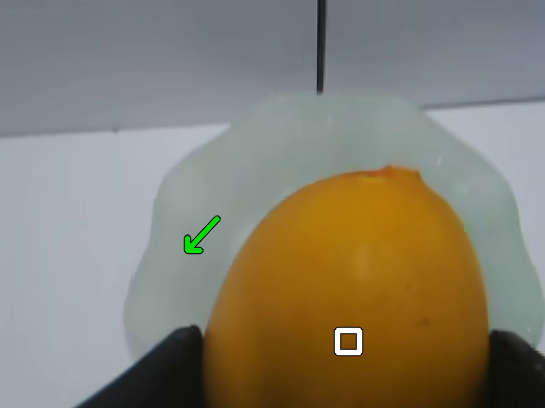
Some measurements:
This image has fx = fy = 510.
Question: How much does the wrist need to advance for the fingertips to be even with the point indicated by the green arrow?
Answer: 155 mm

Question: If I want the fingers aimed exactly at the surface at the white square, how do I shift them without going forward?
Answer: right: 0 mm, then up: 26 mm

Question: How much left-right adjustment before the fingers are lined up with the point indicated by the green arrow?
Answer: left: 82 mm

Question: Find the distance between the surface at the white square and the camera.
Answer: 89 mm

